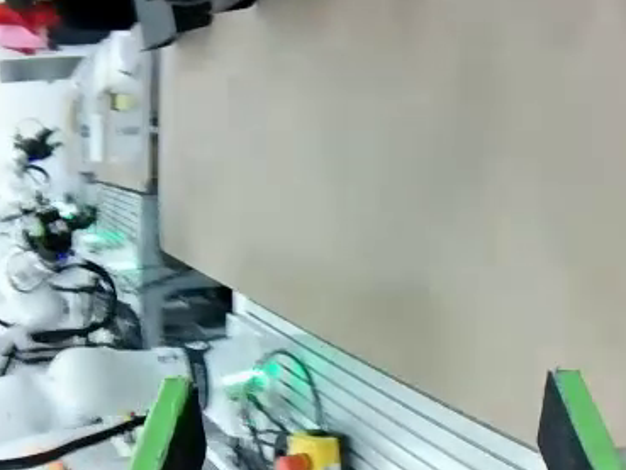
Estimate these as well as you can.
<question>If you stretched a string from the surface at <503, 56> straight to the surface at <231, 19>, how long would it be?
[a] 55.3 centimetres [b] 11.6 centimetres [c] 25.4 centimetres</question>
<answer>a</answer>
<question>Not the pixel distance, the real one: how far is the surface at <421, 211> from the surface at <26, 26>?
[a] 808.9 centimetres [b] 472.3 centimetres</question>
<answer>b</answer>
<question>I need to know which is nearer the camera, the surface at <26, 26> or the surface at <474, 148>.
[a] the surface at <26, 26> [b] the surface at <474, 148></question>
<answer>b</answer>
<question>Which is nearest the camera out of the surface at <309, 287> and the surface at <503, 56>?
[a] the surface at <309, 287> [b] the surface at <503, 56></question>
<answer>b</answer>
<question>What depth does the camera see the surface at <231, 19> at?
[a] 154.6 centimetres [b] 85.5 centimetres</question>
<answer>b</answer>
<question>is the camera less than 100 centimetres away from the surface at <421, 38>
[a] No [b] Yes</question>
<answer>b</answer>
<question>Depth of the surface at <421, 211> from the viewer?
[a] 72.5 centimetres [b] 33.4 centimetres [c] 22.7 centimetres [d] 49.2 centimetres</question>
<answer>d</answer>
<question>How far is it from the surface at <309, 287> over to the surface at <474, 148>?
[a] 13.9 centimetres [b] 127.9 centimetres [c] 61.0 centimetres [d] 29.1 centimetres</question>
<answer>d</answer>
